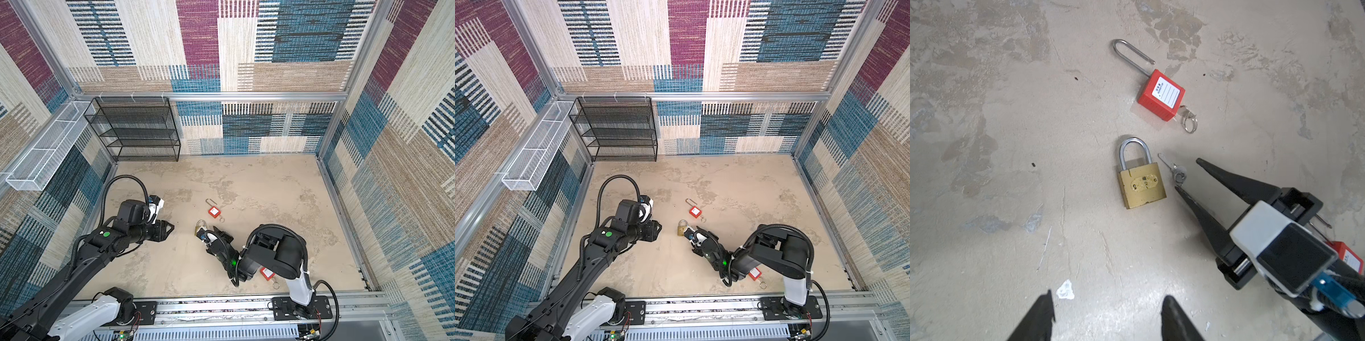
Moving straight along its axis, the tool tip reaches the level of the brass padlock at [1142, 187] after 15.7 centimeters.
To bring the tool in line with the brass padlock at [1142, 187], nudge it right.
